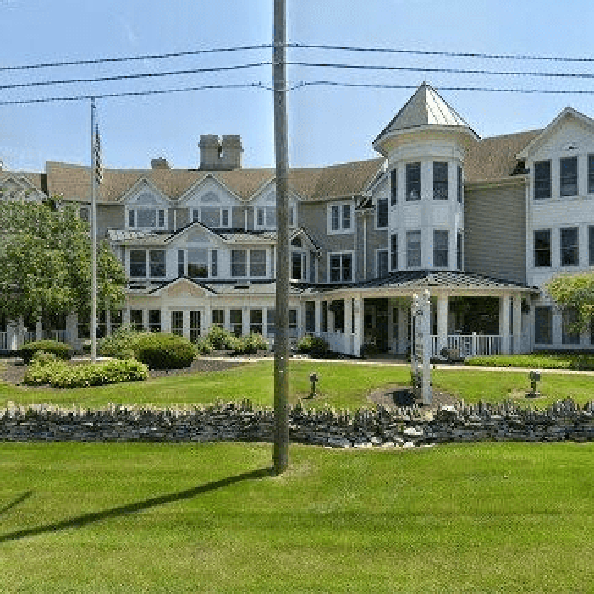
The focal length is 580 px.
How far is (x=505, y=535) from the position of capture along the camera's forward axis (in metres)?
6.86

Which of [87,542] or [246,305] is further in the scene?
[246,305]

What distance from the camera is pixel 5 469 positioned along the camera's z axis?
955cm

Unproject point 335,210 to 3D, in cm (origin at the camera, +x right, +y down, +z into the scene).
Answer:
(242, -533, 3663)

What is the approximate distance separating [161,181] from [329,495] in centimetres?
3478

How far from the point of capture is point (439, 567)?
19.9 ft

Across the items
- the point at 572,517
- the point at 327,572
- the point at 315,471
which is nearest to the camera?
the point at 327,572

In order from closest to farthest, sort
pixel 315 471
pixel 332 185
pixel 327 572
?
pixel 327 572 < pixel 315 471 < pixel 332 185

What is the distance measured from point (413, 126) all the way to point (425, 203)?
3.70m

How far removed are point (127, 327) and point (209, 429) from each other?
2041cm

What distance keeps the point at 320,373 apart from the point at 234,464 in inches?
318

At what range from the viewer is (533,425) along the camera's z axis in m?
10.9

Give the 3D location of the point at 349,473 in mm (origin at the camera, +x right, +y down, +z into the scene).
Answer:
(838, 2822, 9209)

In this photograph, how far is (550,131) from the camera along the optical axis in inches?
1099

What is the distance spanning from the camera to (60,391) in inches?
639

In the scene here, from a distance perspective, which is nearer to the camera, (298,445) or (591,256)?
(298,445)

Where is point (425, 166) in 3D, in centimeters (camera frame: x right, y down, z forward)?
(616, -620, 2828)

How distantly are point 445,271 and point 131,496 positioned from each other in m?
22.0

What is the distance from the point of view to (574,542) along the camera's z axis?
664 cm

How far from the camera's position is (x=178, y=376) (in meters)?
18.4

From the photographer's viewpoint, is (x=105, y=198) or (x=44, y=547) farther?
(x=105, y=198)

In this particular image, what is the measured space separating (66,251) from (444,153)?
1864 centimetres

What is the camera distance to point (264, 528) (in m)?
7.27
